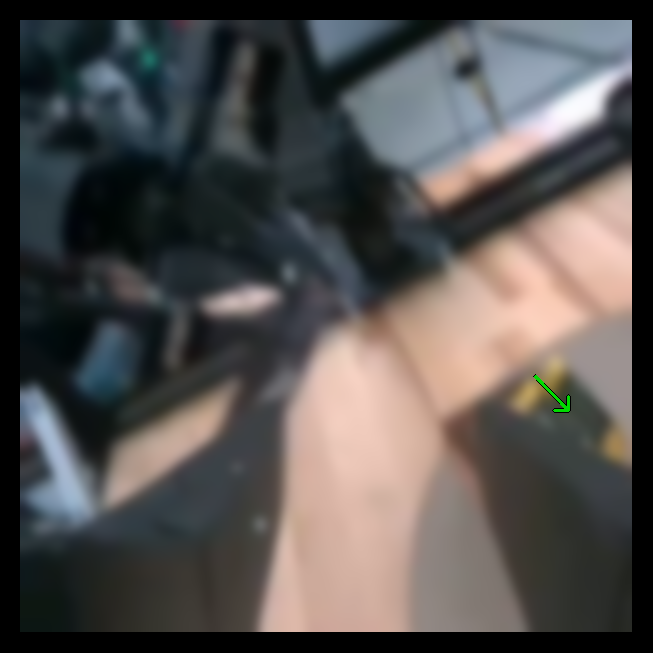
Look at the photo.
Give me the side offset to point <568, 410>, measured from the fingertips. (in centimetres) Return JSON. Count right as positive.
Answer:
{"right_cm": 11.6}
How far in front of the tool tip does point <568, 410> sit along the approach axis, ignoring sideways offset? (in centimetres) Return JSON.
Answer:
{"result_cm": 16.7}
